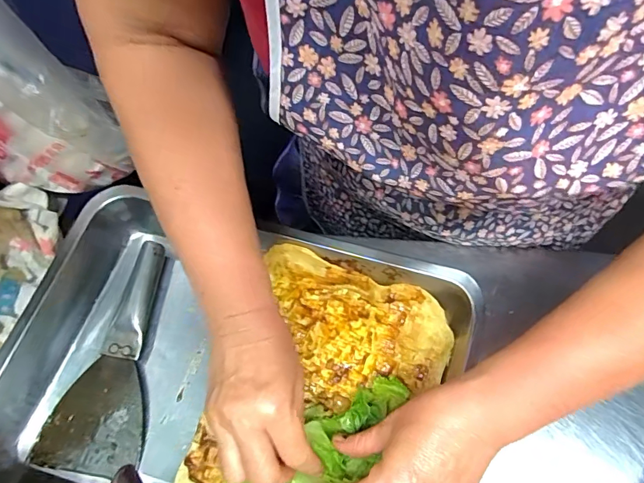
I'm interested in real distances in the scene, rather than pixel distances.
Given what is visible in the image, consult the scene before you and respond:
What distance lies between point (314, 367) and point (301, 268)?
97mm

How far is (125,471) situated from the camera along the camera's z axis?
222mm

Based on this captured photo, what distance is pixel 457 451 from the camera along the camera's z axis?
10.40 inches

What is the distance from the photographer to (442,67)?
0.610 feet

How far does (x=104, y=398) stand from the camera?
0.408 meters

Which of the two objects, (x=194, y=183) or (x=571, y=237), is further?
(x=571, y=237)

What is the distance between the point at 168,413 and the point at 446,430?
0.266 metres

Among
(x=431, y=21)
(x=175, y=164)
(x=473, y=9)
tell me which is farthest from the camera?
(x=175, y=164)

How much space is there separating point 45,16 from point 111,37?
171 mm

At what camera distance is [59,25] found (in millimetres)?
431

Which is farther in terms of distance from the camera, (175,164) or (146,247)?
(146,247)

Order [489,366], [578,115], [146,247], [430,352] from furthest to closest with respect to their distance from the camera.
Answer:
1. [146,247]
2. [430,352]
3. [489,366]
4. [578,115]

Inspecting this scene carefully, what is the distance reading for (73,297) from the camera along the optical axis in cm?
45.2

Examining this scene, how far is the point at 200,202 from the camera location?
328 mm

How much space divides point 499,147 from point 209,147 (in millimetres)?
208

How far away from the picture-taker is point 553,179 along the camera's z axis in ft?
0.756

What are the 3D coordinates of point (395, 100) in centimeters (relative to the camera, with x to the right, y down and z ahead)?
(4.0, -7.5, 23.9)

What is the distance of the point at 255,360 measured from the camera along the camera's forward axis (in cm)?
31.1

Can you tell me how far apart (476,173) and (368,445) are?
0.691 feet

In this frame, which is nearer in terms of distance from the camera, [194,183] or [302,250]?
[194,183]

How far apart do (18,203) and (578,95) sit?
19.07 inches

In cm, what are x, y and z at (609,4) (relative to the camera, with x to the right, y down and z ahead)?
(9.4, -7.6, 14.3)

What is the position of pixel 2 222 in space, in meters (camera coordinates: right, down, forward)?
(-0.292, -0.014, 0.428)
